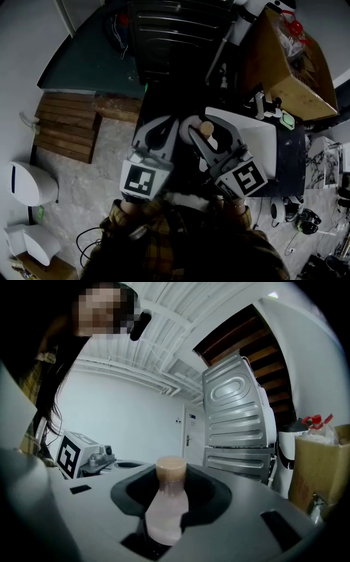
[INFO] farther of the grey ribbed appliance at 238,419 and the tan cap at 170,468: grey ribbed appliance
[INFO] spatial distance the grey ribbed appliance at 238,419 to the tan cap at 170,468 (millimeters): 610
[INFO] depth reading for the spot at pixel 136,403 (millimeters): 1800
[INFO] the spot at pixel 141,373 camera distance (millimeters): 1513
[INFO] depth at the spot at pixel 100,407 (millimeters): 1362
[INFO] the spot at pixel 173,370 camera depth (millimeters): 1784
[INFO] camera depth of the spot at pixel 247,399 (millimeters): 439
